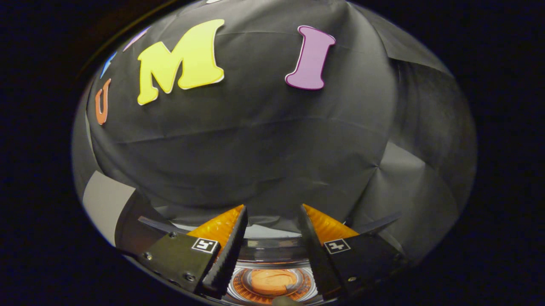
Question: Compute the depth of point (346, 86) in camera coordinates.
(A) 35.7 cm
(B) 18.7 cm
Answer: (A)

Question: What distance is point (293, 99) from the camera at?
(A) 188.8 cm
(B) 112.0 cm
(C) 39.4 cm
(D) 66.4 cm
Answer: (C)

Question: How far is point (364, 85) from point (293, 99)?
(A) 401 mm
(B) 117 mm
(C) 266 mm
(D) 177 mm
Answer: (C)

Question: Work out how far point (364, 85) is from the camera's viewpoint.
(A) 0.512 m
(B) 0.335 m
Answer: (B)

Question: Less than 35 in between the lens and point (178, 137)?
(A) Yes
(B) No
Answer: (A)

